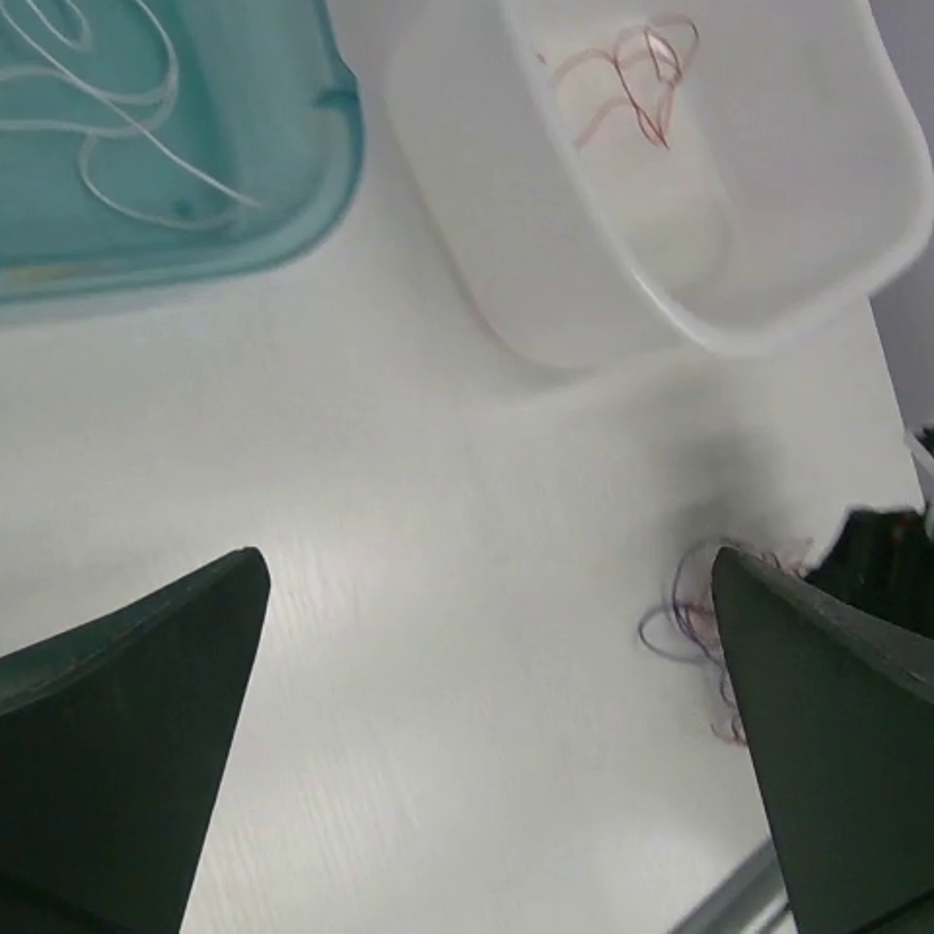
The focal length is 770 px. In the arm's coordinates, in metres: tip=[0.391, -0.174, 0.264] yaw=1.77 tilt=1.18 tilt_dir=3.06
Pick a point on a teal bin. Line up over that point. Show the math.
Teal bin: at (65, 146)
Going straight down, the gripper lands at: (193, 606)
Gap right in the picture ≈ -0.076 m
Gap up in the picture ≈ 0.207 m
Picture right, in the arm's axes = (cos(yaw), sin(yaw)) = (cos(1.77), sin(1.77)) = (-0.198, 0.980)
Picture up, in the arm's axes = (-sin(yaw), cos(yaw)) = (-0.980, -0.198)
Move = gap right · picture right + gap up · picture up = -0.076 · (-0.198, 0.980) + 0.207 · (-0.980, -0.198) = (-0.188, -0.115) m
Goal = tip + move = (0.391, -0.174) + (-0.188, -0.115) = (0.203, -0.289) m
Distance to move = √((-0.188)² + (-0.115)²) = 0.220 m
Lined up to begin with (within 0.02 m)? 0.220 ≥ 0.02, so no
